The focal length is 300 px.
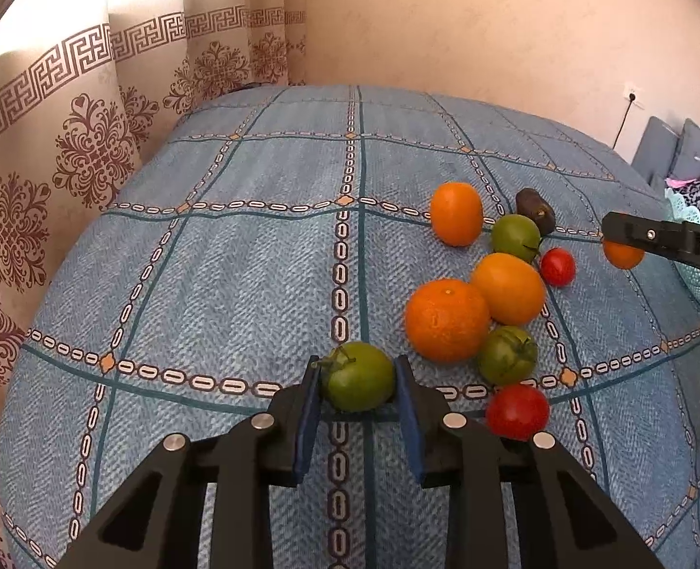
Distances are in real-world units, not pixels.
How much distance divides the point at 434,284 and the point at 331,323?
0.05 metres

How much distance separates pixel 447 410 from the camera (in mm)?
81

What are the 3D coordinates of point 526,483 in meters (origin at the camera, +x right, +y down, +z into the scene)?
(0.043, 0.049, 0.052)

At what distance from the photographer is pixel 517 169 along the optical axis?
0.904 feet

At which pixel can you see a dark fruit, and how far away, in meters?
(534, 209), 0.192 meters

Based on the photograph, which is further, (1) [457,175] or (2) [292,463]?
(1) [457,175]

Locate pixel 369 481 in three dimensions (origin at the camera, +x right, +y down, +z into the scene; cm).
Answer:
(0.7, 7.7, 9.8)

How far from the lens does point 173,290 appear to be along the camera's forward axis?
0.15 metres

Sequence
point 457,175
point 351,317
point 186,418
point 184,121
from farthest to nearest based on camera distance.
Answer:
point 184,121
point 457,175
point 351,317
point 186,418

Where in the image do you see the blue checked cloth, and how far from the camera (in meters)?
(215,283), 0.156 meters

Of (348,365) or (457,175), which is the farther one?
(457,175)

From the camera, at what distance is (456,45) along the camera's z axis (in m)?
0.81

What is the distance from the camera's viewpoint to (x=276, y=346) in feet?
0.44

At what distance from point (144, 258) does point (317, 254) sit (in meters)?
0.12

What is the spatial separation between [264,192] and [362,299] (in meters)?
0.12

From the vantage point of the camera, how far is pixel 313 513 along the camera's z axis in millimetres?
89

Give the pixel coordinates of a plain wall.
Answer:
[507,40]

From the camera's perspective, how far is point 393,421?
0.378 feet

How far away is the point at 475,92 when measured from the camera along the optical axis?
0.95m

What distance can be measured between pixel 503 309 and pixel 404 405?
0.273ft

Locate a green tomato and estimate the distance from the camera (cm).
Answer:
(356, 375), 10.2 cm
